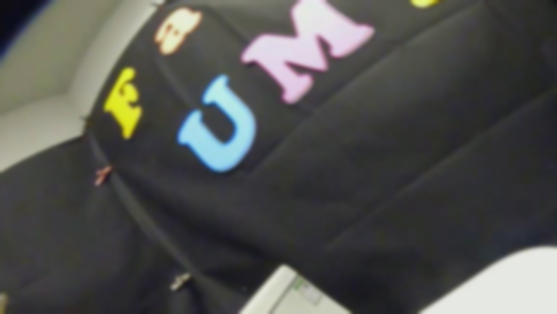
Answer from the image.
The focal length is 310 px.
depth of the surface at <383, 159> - 85.9 cm
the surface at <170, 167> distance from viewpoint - 130.3 cm
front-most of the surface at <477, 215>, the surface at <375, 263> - the surface at <477, 215>
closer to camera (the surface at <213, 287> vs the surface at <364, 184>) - the surface at <364, 184>
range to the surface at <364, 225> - 92.0 cm
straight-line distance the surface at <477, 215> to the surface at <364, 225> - 35.6 cm
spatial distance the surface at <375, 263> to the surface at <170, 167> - 94.4 cm
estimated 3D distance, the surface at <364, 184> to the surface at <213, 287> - 89.3 cm
